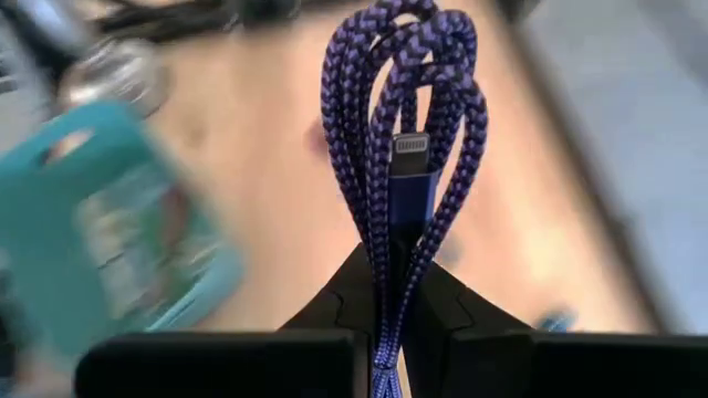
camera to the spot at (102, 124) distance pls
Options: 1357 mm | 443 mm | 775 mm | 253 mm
443 mm

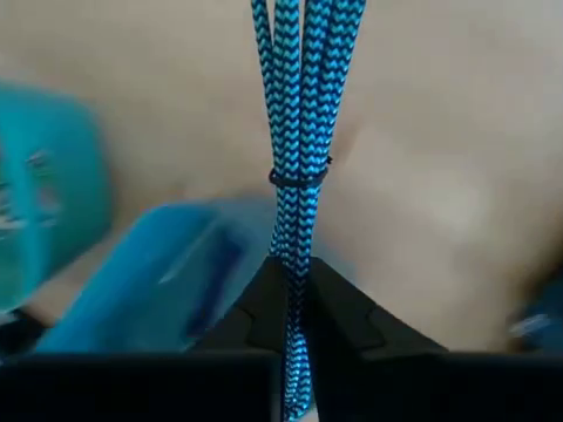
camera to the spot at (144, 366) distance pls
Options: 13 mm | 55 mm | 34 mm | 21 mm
34 mm

